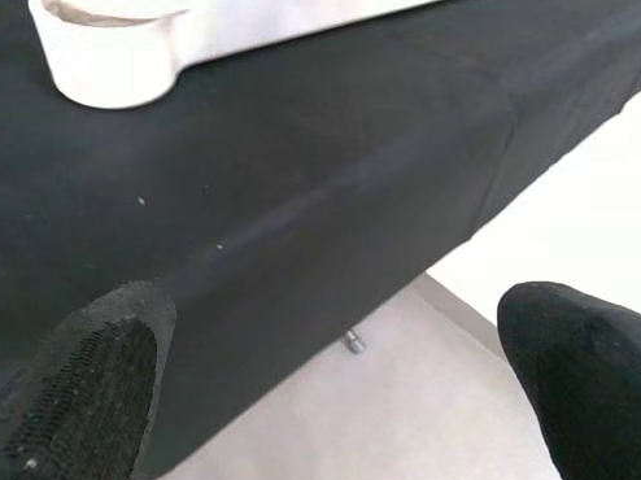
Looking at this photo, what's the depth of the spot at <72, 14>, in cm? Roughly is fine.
Approximately 21 cm.
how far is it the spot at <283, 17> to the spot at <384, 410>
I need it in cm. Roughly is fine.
Roughly 80 cm.
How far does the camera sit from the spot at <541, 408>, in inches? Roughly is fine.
Depth: 4 in.
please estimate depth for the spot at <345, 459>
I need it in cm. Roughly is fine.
I'd estimate 87 cm.
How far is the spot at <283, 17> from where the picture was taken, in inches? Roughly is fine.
Roughly 10 in from the viewpoint.
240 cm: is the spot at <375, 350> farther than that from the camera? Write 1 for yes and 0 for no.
0
